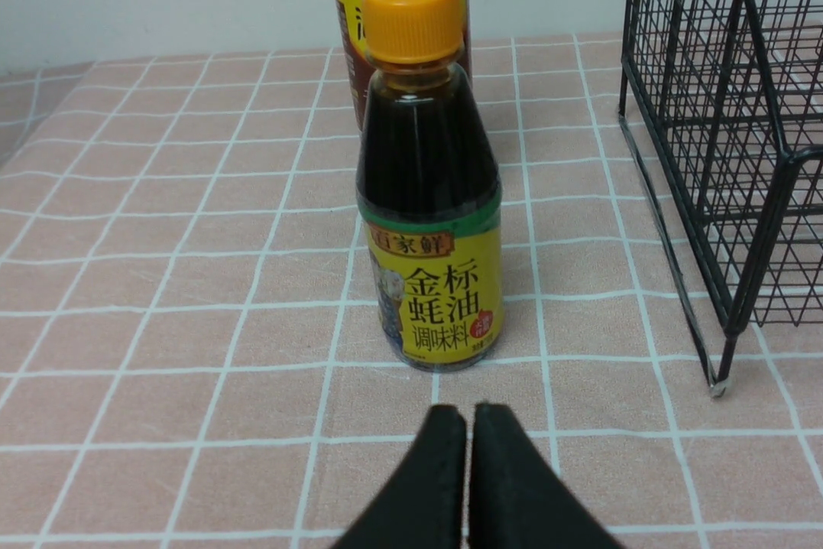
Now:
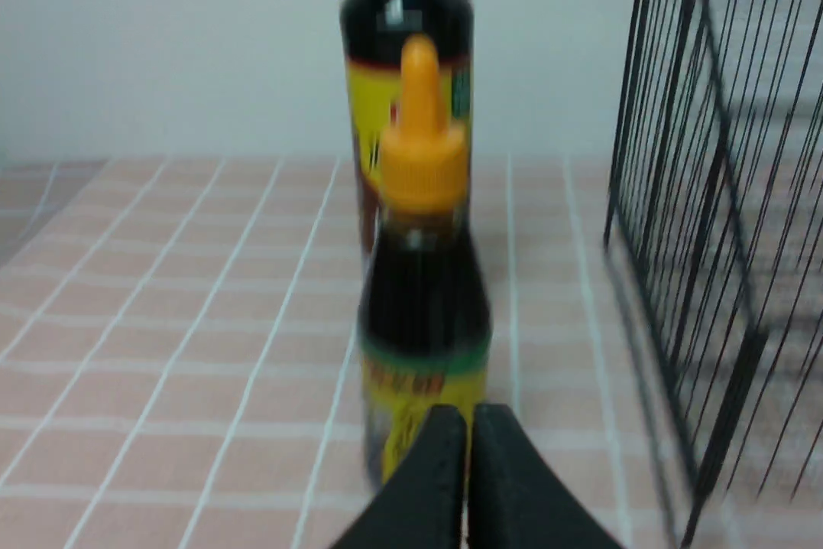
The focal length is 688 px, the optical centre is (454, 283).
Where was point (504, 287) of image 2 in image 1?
[514, 158]
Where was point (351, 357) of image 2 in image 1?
[359, 233]
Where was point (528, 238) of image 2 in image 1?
[534, 111]
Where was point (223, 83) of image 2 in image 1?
out of view
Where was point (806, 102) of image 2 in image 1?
out of view
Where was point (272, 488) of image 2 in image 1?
[291, 359]
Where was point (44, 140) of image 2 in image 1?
[25, 46]
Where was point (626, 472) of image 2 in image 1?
[648, 323]
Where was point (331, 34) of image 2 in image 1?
out of view
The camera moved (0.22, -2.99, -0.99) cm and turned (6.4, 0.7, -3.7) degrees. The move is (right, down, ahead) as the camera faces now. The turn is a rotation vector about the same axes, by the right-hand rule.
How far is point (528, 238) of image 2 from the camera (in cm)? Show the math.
Match in image 1: (534, 111)
Lens distortion: small
Without the rotation = (534, 111) rotated by (-6.4, -0.7, 3.7) degrees = (532, 196)
Shift in y = 196 - 238 = -42 px
Pixels from centre = 196 - 283 = -87 px
Depth = (focal length * move down - pixels from centre * move ahead) / shift = (688 * (-2.99) - (-87) * (-0.99)) / (-42) = (-2057.12 - 86.13) / (-42) = -2143.25 / (-42) = 51.0 cm
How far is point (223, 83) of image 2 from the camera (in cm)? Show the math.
Match in image 1: out of view, so can't triangulate
Depth ~ 55.8 cm
